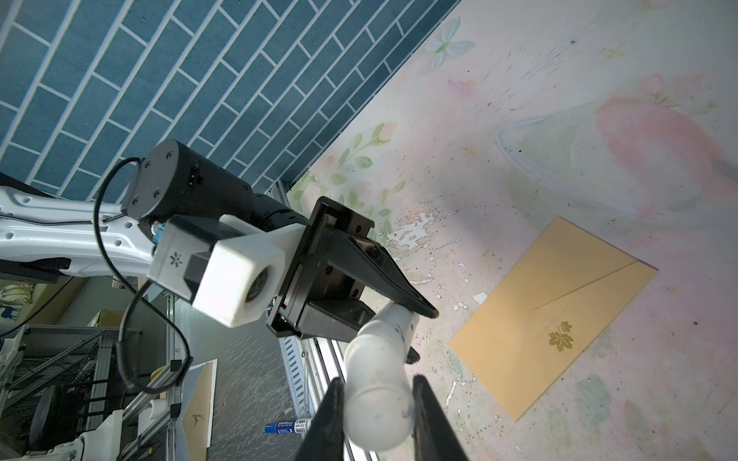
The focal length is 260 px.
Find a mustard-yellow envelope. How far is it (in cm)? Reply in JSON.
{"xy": [558, 315], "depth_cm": 31.6}
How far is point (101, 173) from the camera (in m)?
0.531
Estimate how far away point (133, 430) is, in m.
0.767
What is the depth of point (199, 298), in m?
0.112
